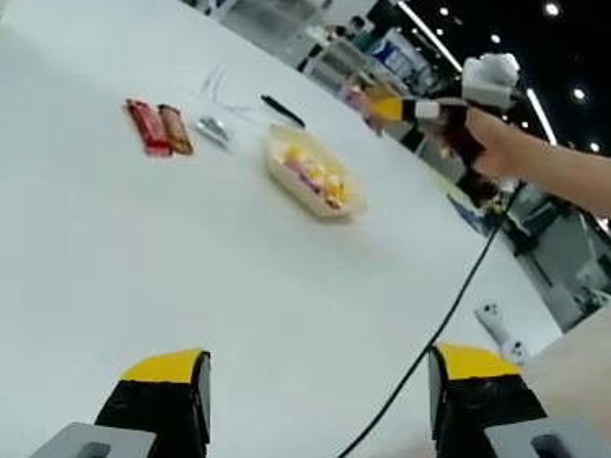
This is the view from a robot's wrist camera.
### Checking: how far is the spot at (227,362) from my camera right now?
265 mm

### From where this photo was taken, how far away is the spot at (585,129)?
3896 mm

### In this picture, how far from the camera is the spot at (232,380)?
256 mm

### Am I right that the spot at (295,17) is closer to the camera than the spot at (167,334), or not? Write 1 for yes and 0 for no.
0

